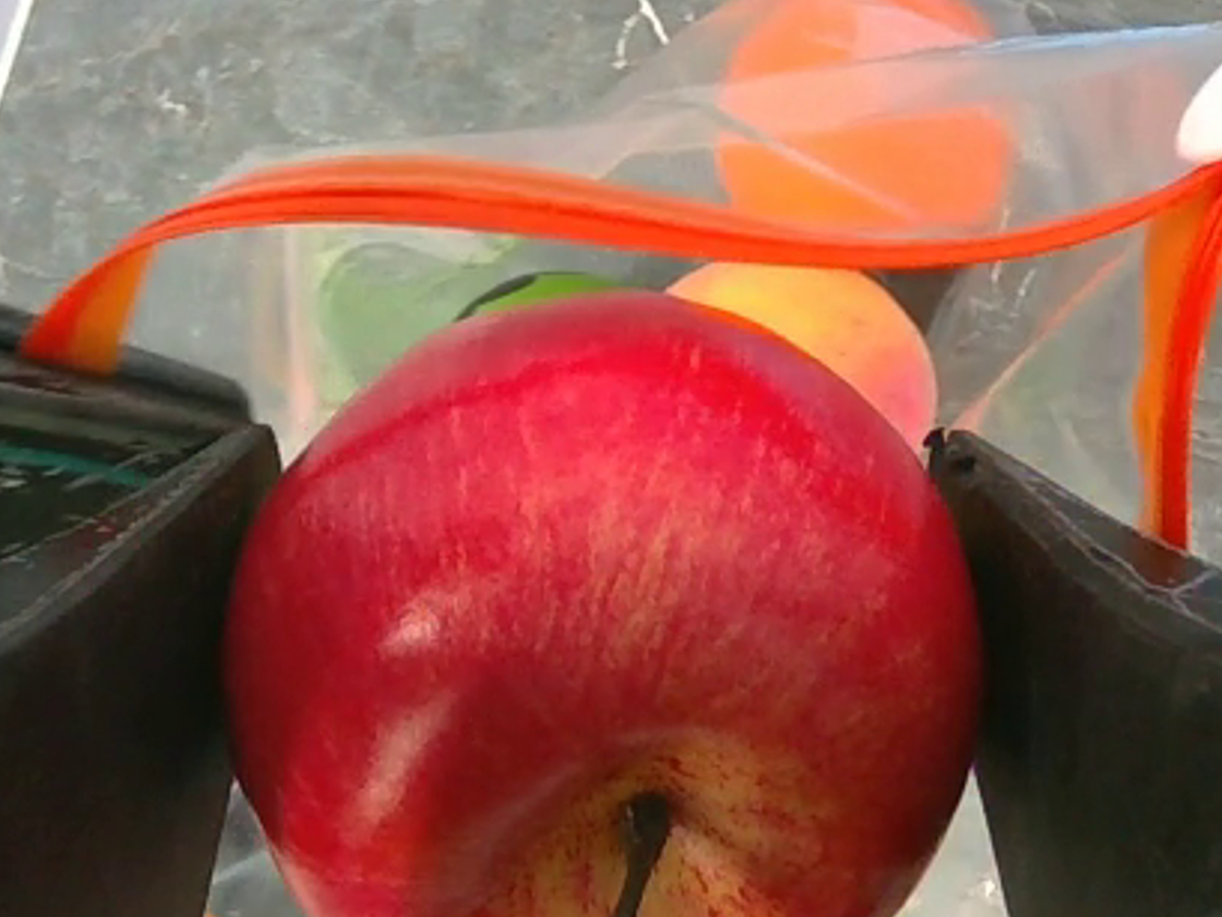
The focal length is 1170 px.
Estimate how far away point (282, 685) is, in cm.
10.3
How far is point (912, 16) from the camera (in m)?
0.338
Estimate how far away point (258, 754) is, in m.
0.106
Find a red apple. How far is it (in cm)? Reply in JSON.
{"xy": [608, 592], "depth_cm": 9.7}
